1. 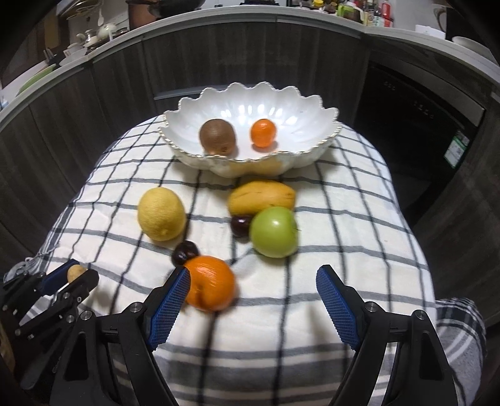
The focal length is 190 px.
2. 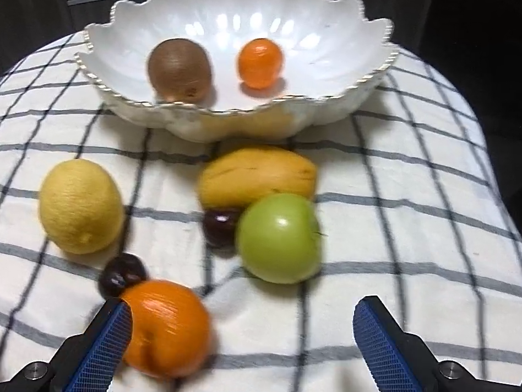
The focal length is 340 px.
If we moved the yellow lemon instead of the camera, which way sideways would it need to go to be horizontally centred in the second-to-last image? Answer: right
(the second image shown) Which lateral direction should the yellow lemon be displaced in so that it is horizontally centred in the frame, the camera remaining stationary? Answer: right
